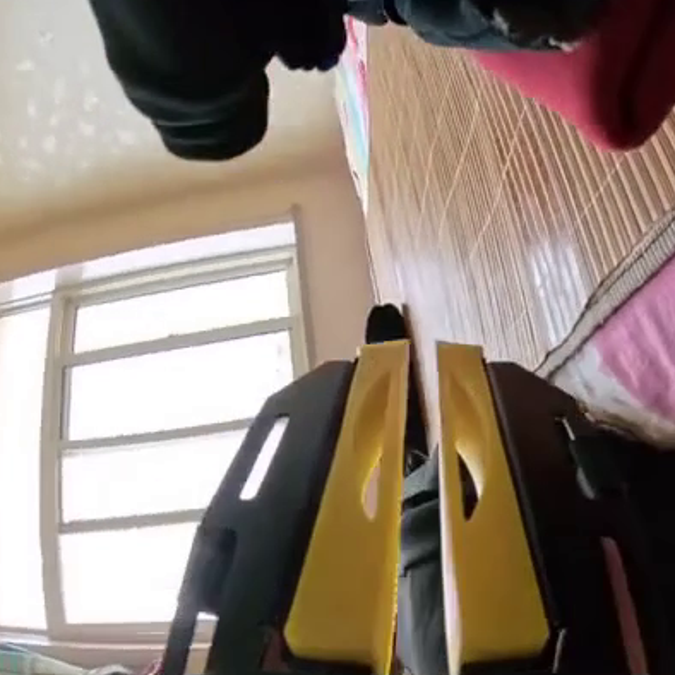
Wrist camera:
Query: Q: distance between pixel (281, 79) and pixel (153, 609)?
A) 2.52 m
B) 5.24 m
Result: A
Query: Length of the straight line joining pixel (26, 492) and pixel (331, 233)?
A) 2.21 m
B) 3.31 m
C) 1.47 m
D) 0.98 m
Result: A
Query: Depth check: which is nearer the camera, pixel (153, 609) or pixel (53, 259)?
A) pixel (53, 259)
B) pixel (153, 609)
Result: B
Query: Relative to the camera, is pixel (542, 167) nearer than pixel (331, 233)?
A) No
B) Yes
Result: B
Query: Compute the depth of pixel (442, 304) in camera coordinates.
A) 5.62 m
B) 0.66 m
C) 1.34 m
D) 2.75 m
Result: B
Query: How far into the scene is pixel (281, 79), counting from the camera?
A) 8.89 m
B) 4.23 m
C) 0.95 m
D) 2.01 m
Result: D
